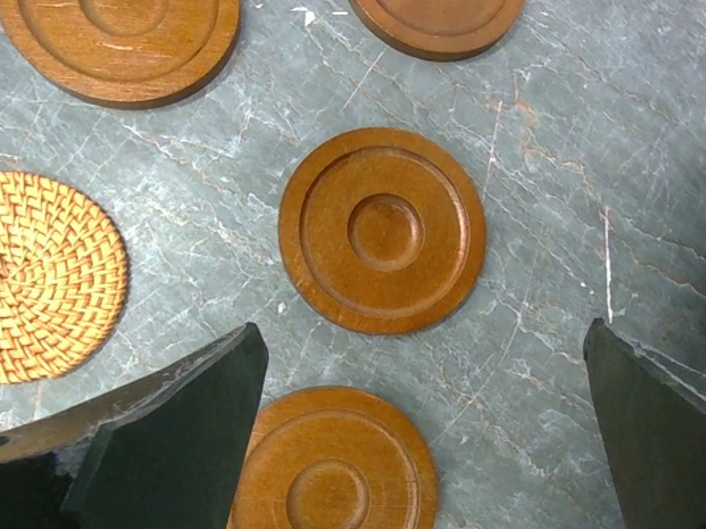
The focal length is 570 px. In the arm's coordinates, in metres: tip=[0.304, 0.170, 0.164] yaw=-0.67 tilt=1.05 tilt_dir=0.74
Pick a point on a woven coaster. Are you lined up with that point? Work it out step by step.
Woven coaster: pixel (1, 267)
Going straight down, the gripper lands at: (351, 346)
Offset right in the image ≈ -0.160 m
Offset up in the image ≈ 0.036 m
Image right, in the arm's axes = (cos(yaw), sin(yaw)) = (cos(-0.67), sin(-0.67)) = (0.784, -0.621)
Image up, in the arm's axes = (-sin(yaw), cos(yaw)) = (0.621, 0.784)
Move = offset right × image right + offset up × image up = -0.160 × (0.784, -0.621) + 0.036 × (0.621, 0.784) = (-0.103, 0.128) m
New position = tip + move = (0.304, 0.170) + (-0.103, 0.128) = (0.201, 0.298) m
Length of the move = √((-0.103)² + 0.128²) = 0.164 m
Lined up (within 0.02 m)? 0.164 ≥ 0.02, so no
